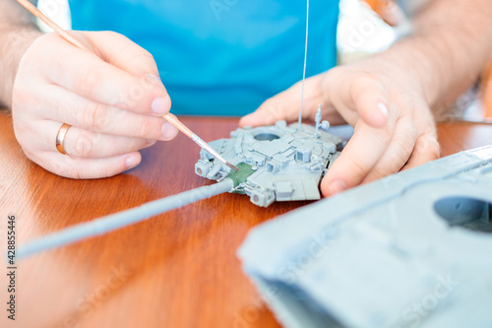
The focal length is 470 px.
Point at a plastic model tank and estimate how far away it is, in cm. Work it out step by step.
Position in the image: (274, 161)
Endpoints: (195, 168), (338, 153)
Span in pixels = √((338 - 195)² + (168 - 153)²) = 144 px
Real span ≈ 9.4 cm
Depth = focal length × real span / span in pixels = 470 × 9.4 / 144 = 30.7 cm
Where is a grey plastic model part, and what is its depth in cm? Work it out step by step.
Position in the image: (121, 219)
Endpoints: (19, 252), (231, 183)
Span in pixels = √((231 - 19)² + (252 - 183)²) = 223 px
Real span ≈ 11.4 cm
Depth = focal length × real span / span in pixels = 470 × 11.4 / 223 = 24.0 cm
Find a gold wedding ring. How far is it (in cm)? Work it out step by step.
Position in the image: (62, 138)
Endpoints: (59, 152), (65, 123)
Span in pixels = √((65 - 59)² + (152 - 123)²) = 30 px
Real span ≈ 1.9 cm
Depth = focal length × real span / span in pixels = 470 × 1.9 / 30 = 29.8 cm
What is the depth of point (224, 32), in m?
0.457
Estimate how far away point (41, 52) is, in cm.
29.8
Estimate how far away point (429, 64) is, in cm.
41.9
